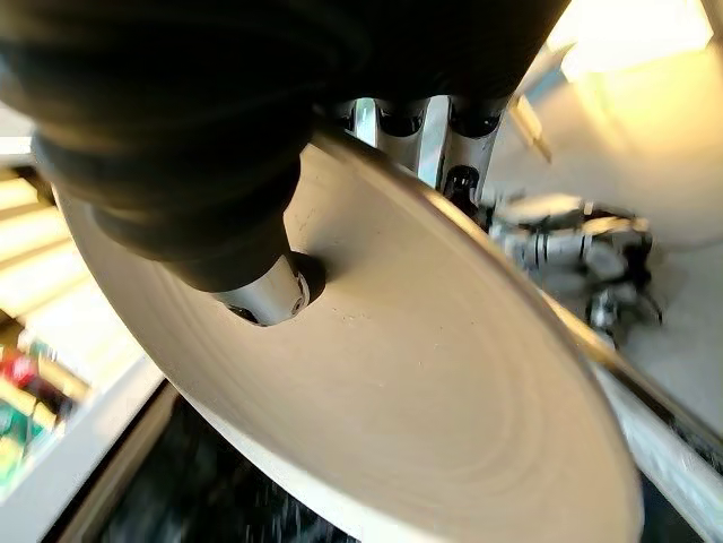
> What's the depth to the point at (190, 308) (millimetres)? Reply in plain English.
The distance from the camera to the point at (190, 308) is 181 millimetres.
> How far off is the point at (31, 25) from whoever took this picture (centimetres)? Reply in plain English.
The point at (31, 25) is at a depth of 3.7 centimetres.
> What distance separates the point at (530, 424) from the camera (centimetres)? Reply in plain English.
Along the camera's viewing axis, the point at (530, 424) is 9.8 centimetres out.
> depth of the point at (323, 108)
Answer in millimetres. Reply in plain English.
In this image, the depth of the point at (323, 108) is roughly 78 millimetres.
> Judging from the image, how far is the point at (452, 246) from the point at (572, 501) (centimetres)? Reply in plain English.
The estimated distance from the point at (572, 501) to the point at (452, 246) is 8.6 centimetres.
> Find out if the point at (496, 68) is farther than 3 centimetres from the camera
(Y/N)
Y
